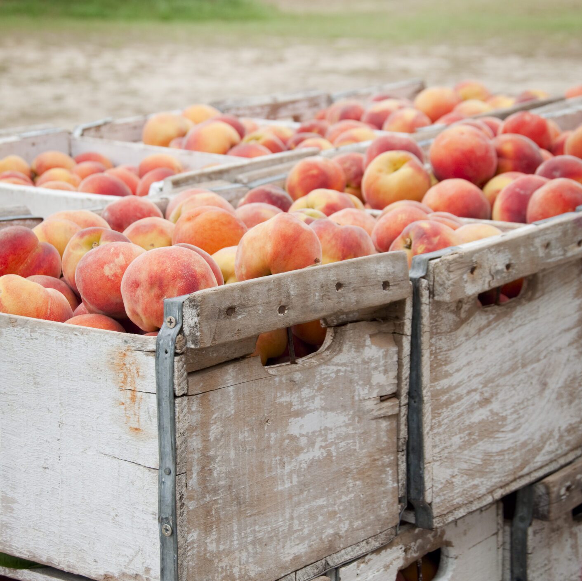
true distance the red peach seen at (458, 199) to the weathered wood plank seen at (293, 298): 51.9 centimetres.
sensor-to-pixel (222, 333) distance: 95.3 centimetres.
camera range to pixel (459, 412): 112.6 centimetres.
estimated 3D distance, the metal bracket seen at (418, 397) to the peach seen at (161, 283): 24.3 centimetres.
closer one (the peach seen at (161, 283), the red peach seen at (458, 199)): The peach.
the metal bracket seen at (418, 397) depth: 109.0 centimetres.
